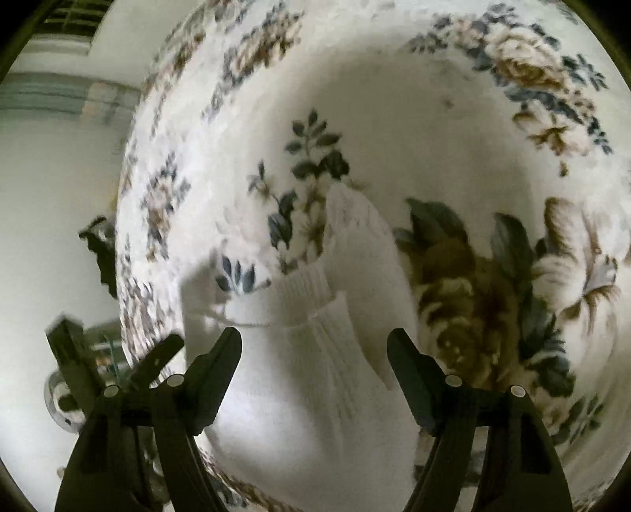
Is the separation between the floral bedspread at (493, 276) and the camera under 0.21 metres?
Yes.

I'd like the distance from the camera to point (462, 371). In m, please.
0.15 metres.

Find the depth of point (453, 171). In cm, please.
15 centimetres.

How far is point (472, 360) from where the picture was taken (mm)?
146 millimetres.

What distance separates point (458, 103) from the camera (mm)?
143 millimetres.

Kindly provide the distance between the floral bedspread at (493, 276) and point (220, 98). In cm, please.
42 centimetres.

